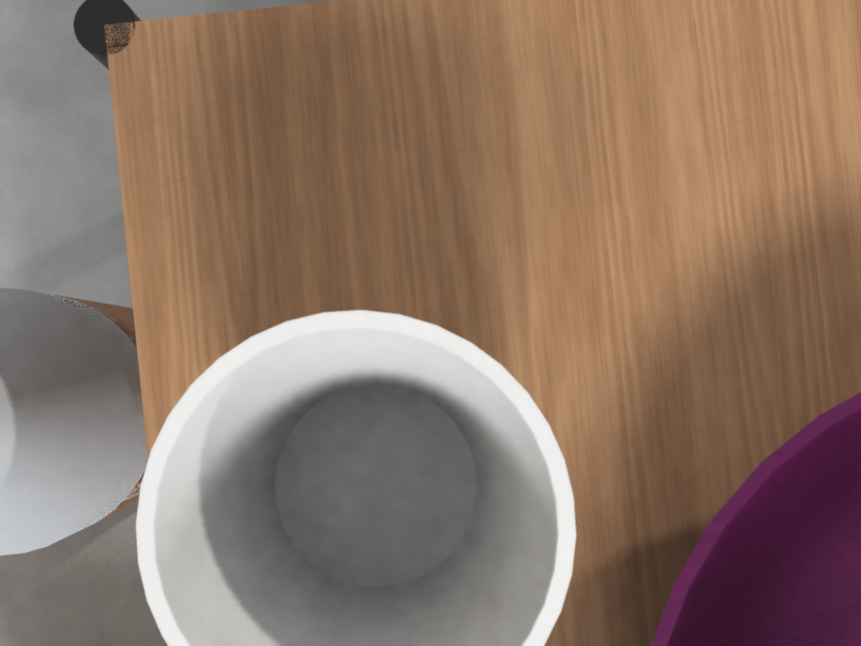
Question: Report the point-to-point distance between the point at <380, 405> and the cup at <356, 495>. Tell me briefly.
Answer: Straight line: 2.2 centimeters.

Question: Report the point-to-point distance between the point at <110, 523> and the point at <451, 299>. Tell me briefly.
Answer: Straight line: 30.4 centimeters.

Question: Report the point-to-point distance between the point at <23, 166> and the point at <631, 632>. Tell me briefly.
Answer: Straight line: 36.5 centimeters.

